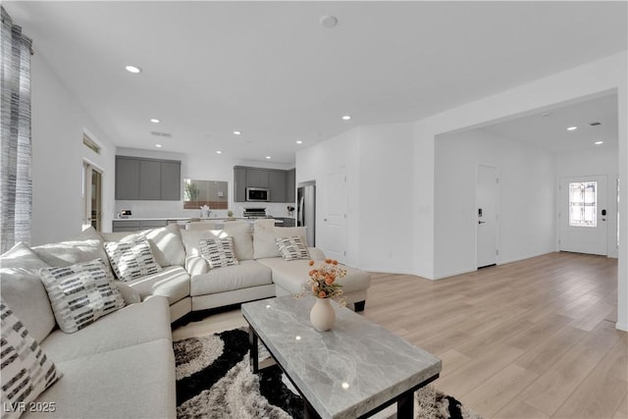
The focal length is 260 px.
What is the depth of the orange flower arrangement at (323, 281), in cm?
152.5
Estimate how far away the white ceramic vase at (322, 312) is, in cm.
153.2
